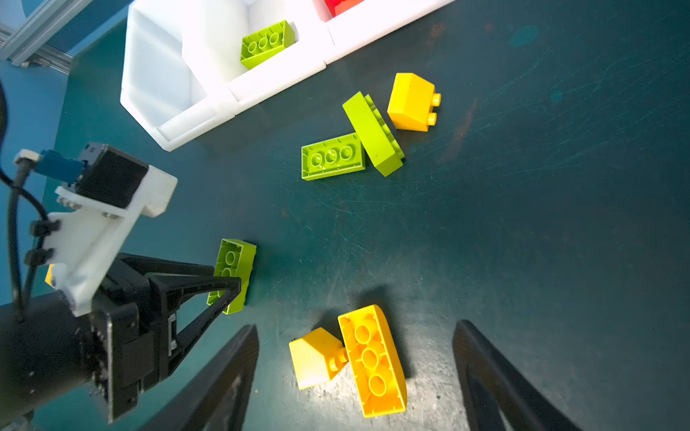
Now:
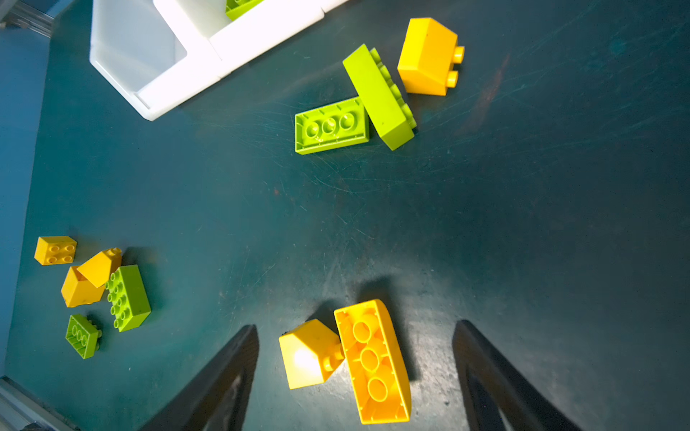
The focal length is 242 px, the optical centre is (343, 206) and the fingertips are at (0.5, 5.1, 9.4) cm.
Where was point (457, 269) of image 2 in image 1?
[442, 276]
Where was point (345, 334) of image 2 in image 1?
[348, 337]
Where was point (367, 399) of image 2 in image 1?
[368, 394]
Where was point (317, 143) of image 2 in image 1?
[321, 171]
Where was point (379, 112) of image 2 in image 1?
[372, 145]
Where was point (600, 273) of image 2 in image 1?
[556, 276]
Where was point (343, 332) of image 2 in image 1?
[346, 336]
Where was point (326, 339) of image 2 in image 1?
[331, 344]
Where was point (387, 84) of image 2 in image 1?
[379, 124]
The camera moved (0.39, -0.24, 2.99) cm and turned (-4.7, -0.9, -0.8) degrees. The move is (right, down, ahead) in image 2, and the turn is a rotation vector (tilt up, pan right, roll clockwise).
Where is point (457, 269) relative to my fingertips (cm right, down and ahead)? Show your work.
Match in image 1: (442, 276)
Lens distortion: small
Corrected for the turn = (442, 276) rotated by (4.7, 0.9, 0.8) degrees = (444, 257)
Shift in x = 444 − 457 = -13 px
Pixels from centre = 444 − 343 = 101 px
Depth = (focal length × move right − pixels from centre × move ahead) ÷ shift = (242 × 0.39 − 101 × 2.99) ÷ (-13) = (94.38 − 301.99) ÷ (-13) = -207.61 ÷ (-13) = 16.0 cm
Right of the camera ≈ 7.5 cm
Down from the camera ≈ 3.9 cm
From the fingertips = (right, down, depth) − fingertips = (7.5, 3.9, 16.0) − (0.5, 5.1, 9.4) = (7.0, -1.2, 6.6) cm
Is that point where the fingertips would close? no
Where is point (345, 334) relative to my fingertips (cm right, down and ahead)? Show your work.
Match in image 1: (348, 337)
Lens distortion: small
Corrected for the turn = (348, 337) rotated by (4.7, 0.9, 0.8) degrees = (350, 312)
Shift in y = 312 − 334 = -22 px
Pixels from centre = 312 − 206 = 106 px
Depth = (focal length × move down − pixels from centre × move ahead) ÷ shift = (242 × (-0.24) − 106 × 2.99) ÷ (-22) = (-58.08 − 316.94) ÷ (-22) = -375.02 ÷ (-22) = 17.0 cm
Right of the camera ≈ 0.1 cm
Down from the camera ≈ 8.4 cm
From the fingertips = (right, down, depth) − fingertips = (0.1, 8.4, 17.0) − (0.5, 5.1, 9.4) = (-0.4, 3.3, 7.6) cm
Is that point where the fingertips would close? no
